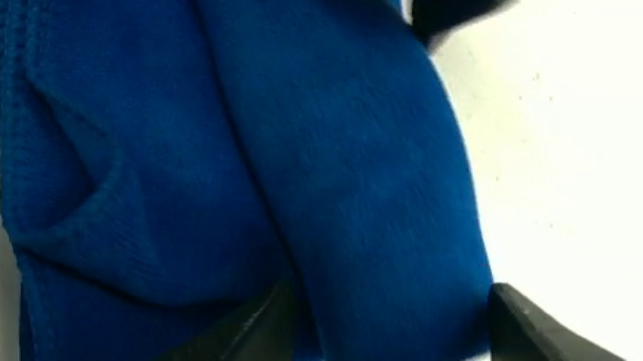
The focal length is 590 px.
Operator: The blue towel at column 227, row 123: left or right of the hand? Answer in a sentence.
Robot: I'm going with left.
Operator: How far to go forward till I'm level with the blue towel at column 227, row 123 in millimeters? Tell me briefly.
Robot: 46 mm in the pointing direction.
